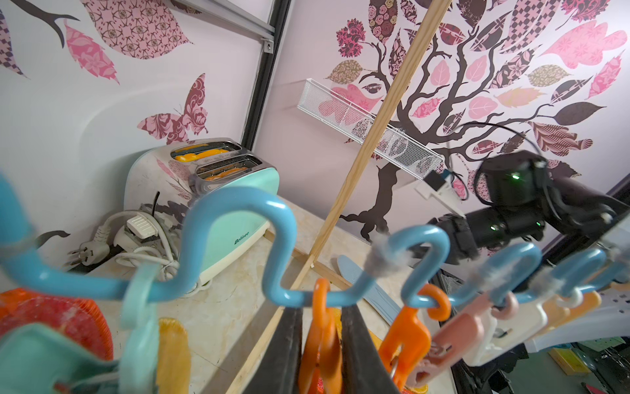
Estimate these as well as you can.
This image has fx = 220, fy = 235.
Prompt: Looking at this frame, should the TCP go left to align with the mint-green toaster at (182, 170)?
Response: Yep

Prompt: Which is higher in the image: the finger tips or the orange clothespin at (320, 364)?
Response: The finger tips

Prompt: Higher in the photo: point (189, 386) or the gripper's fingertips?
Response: The gripper's fingertips

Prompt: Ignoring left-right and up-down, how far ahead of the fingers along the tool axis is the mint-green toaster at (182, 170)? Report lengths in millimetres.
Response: 278 millimetres

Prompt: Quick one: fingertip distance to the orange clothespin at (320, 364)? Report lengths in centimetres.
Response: 2.1 centimetres

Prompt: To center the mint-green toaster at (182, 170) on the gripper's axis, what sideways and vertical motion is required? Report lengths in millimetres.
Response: 225 millimetres to the left, 52 millimetres down

